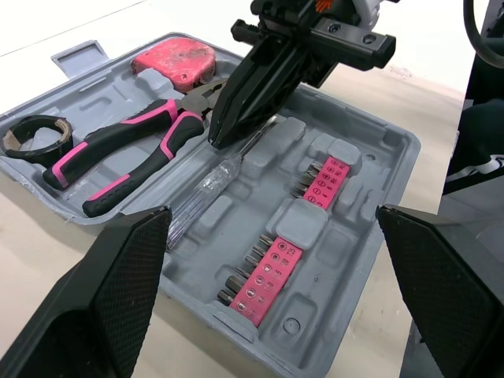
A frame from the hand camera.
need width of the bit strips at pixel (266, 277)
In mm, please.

approx. 23 millimeters

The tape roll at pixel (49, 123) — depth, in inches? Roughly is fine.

approx. 8 inches

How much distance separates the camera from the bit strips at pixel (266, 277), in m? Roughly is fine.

approx. 0.16 meters

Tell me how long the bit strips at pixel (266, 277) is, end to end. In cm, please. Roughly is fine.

approx. 5 centimeters

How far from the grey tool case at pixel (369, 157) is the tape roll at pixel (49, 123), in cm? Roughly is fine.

approx. 23 centimeters

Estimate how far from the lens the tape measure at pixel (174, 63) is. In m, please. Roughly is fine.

approx. 0.27 meters

